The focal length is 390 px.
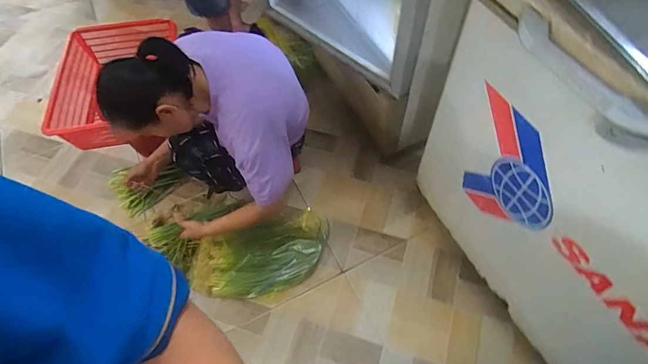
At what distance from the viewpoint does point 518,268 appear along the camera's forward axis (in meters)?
1.068

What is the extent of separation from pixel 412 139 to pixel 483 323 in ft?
2.033

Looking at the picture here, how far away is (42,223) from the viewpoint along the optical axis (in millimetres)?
204

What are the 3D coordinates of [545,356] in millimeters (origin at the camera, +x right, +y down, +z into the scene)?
(559, 439, 981)

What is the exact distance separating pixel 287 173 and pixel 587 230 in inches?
26.82

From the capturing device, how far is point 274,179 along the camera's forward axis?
1043mm

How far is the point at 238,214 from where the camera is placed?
3.563 ft

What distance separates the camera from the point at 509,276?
3.561ft

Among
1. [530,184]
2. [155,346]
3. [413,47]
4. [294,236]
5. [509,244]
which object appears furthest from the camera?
[294,236]

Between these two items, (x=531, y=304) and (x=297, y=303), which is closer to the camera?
(x=531, y=304)

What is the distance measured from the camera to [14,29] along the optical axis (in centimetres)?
185.5

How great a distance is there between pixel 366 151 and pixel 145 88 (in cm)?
77.4

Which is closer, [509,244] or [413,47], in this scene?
[413,47]

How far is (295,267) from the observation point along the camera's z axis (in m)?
1.247

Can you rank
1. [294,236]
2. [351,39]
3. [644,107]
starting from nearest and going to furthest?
1. [644,107]
2. [294,236]
3. [351,39]

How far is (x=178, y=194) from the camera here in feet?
4.644

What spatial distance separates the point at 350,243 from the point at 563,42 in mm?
871

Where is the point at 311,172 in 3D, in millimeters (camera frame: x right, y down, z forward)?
(-44, -33, 1416)

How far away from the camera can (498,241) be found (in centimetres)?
117.1

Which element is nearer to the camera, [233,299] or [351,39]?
[233,299]

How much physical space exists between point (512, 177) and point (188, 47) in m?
0.817

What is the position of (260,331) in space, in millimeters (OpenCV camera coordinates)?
(-191, 453, 1179)

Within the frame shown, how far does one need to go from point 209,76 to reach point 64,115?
1.045 m
